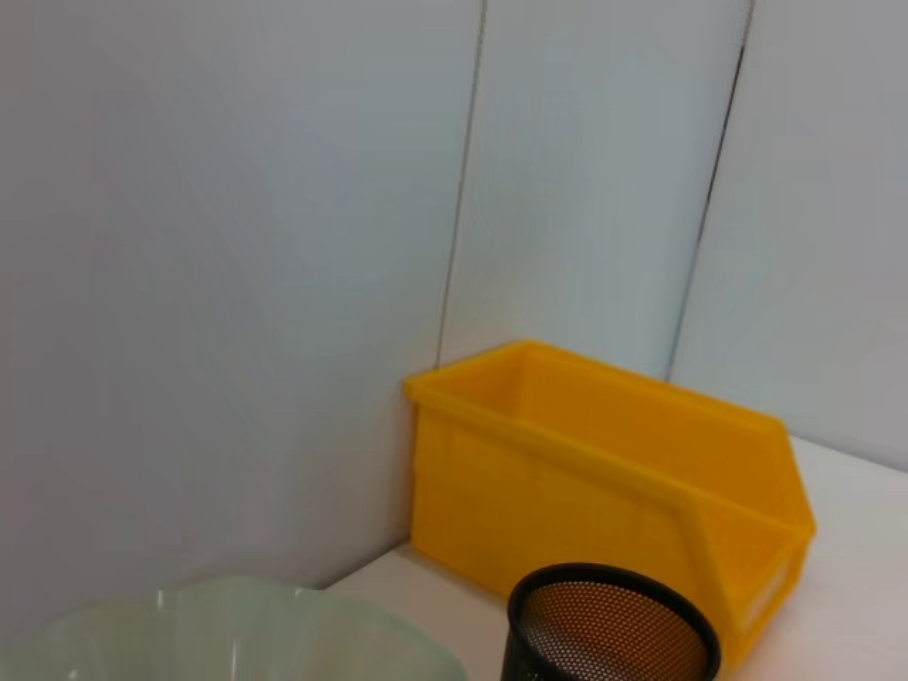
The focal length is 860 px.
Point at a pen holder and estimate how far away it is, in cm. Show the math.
Location: (610, 624)
Edge pixels: (508, 622), (708, 622)
Size in the image = 708 - 508 = 200 px
Actual size: about 8.3 cm
Depth = focal length * actual size / size in the image = 860 * 8.3 / 200 = 35.7 cm
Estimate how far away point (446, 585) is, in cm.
53.3
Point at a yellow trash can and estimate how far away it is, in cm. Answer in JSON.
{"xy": [610, 484], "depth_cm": 44.9}
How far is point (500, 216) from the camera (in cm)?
55.6
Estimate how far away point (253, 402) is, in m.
0.430
